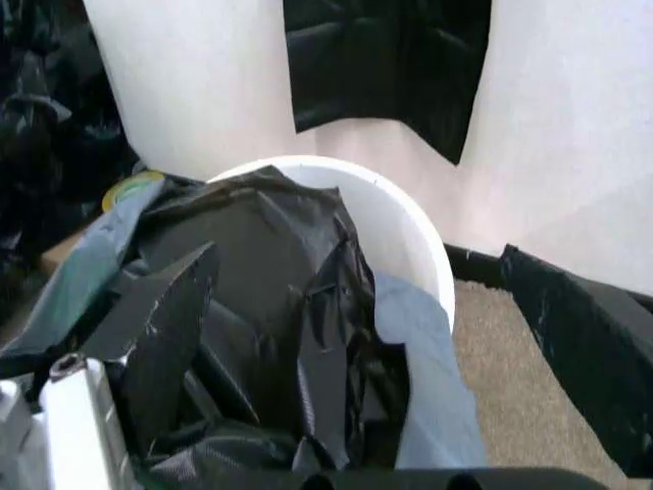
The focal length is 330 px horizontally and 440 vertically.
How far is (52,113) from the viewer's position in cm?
62.0

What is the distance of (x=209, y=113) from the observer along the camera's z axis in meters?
0.653

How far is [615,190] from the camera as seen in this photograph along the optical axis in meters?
0.473

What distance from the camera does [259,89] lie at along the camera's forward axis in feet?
1.932

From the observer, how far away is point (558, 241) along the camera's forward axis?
542 mm

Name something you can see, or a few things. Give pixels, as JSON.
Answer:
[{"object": "bag", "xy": [265, 286]}]

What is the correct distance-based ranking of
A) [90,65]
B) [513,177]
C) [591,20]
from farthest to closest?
[90,65], [513,177], [591,20]

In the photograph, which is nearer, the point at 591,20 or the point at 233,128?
the point at 591,20

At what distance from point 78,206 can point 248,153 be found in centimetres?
37.6

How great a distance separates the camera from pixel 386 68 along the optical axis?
19.30 inches

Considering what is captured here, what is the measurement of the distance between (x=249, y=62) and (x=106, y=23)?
31.0cm

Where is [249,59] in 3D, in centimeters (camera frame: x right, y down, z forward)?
(-12.7, -24.3, 57.1)

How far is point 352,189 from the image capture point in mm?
407

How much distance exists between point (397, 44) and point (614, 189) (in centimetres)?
35.0

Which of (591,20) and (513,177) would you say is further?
(513,177)

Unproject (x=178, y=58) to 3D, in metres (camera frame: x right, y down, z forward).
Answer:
(-0.272, -0.266, 0.618)

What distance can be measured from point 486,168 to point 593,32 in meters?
0.177

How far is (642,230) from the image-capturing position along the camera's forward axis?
48.6 centimetres
